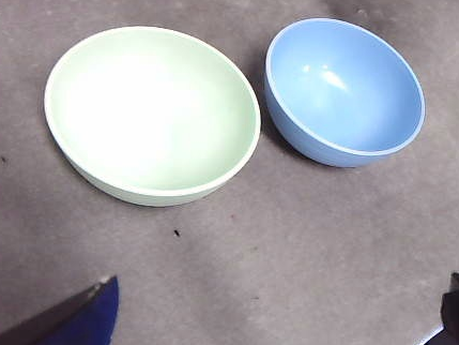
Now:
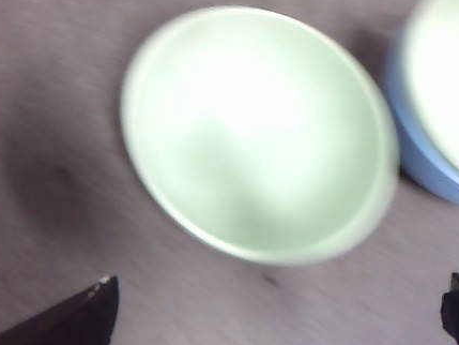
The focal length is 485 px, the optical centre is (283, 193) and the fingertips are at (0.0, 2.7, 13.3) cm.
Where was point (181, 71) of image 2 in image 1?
[94, 74]
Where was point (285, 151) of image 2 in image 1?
[186, 134]
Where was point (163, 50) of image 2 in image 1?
[75, 57]
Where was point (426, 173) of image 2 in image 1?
[297, 140]
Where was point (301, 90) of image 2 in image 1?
[196, 87]
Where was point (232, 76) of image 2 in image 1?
[140, 80]
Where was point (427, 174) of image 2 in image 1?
[298, 141]
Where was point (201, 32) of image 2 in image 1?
[108, 44]
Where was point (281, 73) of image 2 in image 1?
[180, 75]
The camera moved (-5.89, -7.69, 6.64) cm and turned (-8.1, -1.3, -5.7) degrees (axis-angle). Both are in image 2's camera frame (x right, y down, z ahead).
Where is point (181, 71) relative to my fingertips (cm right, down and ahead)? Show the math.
In image 1: (94, 74)
Lens distortion: small
With the camera's turn undone = (94, 74) rotated by (8.1, 1.3, 5.7) degrees = (114, -19)
Shift in y = -19 - 71 = -90 px
Pixels from centre = -19 - 193 = -212 px
Depth = (focal length * move down - pixels from centre * move ahead) / shift = (485 * (-7.69) - (-212) * 6.64) / (-90) = (-3729.65 - (-1407.68)) / (-90) = -2321.97 / (-90) = 25.8 cm
Right of the camera = (x - centre x) * depth / focal length = (181 - 283) * 25.8 / 485 = -5.4 cm
Down from the camera = (y - centre y) * depth / focal length = (71 - 193) * 25.8 / 485 = -6.5 cm
Offset = (right, down, depth) - fingertips = (-5.4, -6.5, 25.8) - (0.0, 2.7, 13.3) = (-5.4, -9.2, 12.5) cm
Would the fingertips close on that exact spot? no
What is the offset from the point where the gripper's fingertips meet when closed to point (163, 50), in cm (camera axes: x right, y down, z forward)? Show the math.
In image 1: (75, 57)
Lens distortion: small
With the camera's turn undone = (75, 57) rotated by (8.1, 1.3, 5.7) degrees = (96, -40)
Shift in y = -40 - 50 = -90 px
Pixels from centre = -40 - 193 = -233 px
Depth = (focal length * move down - pixels from centre * move ahead) / shift = (485 * (-7.69) - (-233) * 6.64) / (-90) = (-3729.65 - (-1547.12)) / (-90) = -2182.53 / (-90) = 24.3 cm
Right of the camera = (x - centre x) * depth / focal length = (163 - 283) * 24.3 / 485 = -6.0 cm
Down from the camera = (y - centre y) * depth / focal length = (50 - 193) * 24.3 / 485 = -7.2 cm
Offset = (right, down, depth) - fingertips = (-6.0, -7.2, 24.3) - (0.0, 2.7, 13.3) = (-6.0, -9.9, 11.0) cm
Would the fingertips close on that exact spot? no
